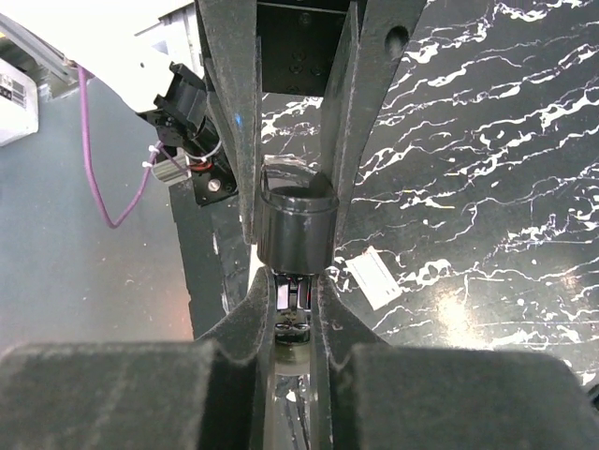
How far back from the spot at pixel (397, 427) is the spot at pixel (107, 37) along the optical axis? 34.6 cm
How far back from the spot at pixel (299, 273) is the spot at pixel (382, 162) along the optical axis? 37.4 cm
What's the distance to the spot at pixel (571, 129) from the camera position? 44.5 cm
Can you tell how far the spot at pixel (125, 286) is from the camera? 54.6 cm
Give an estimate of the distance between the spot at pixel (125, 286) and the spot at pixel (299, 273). 50.3 cm
